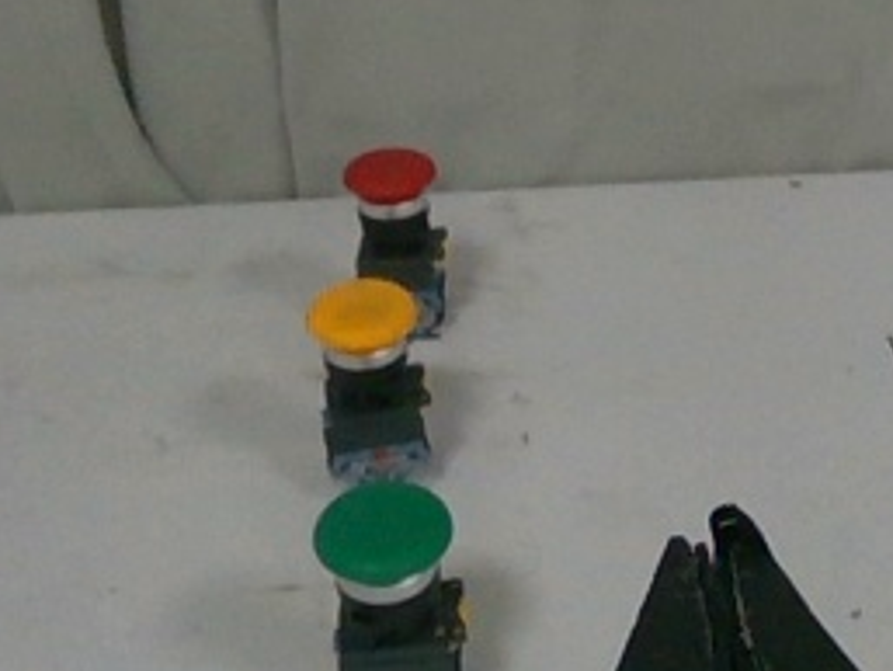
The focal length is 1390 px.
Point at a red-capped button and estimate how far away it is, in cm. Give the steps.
Position in the image: (383, 175)
Opposite edges: (345, 175), (436, 175)
Span in pixels = 436 − 345 = 91 px
Physical span ≈ 3.7 cm
Distance from the camera = focal length × physical span ÷ span in pixels = 1390 × 3.7 ÷ 91 = 56.5 cm
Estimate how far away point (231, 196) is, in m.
0.693
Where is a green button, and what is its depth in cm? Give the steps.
Position in the image: (383, 530)
Opposite edges: (325, 562), (440, 504)
Span in pixels = √((440 − 325)² + (562 − 504)²) = 129 px
Physical span ≈ 3.6 cm
Distance from the camera = focal length × physical span ÷ span in pixels = 1390 × 3.6 ÷ 129 = 38.8 cm
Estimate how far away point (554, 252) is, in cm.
64.6
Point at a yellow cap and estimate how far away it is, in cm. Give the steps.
Position in the image: (370, 314)
Opposite edges: (307, 318), (418, 318)
Span in pixels = 418 − 307 = 111 px
Physical span ≈ 3.8 cm
Distance from the camera = focal length × physical span ÷ span in pixels = 1390 × 3.8 ÷ 111 = 47.6 cm
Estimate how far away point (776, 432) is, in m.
0.530
